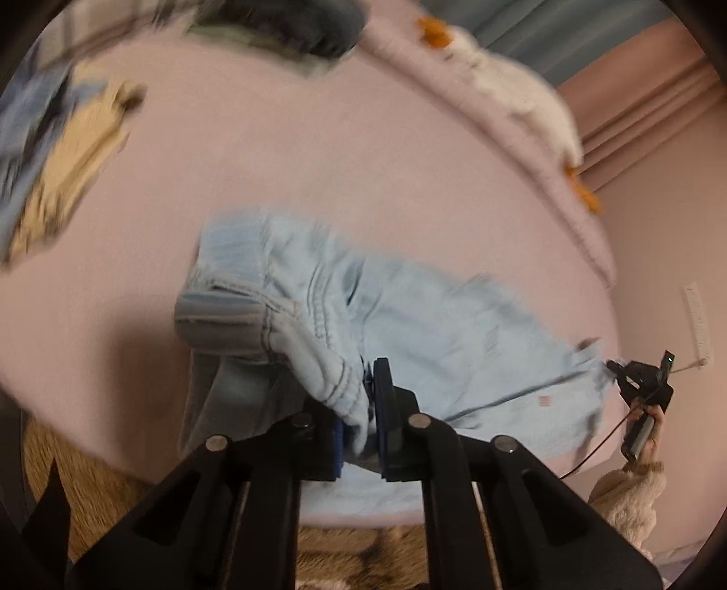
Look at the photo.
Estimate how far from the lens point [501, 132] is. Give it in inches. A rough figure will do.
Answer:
Roughly 20 in.
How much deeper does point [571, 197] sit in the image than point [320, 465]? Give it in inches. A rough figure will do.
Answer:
About 24 in.
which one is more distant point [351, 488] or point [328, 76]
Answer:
Point [328, 76], it's more distant.
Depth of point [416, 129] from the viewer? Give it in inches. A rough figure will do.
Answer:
15 in.
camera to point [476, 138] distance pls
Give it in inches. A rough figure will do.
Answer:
Approximately 21 in.
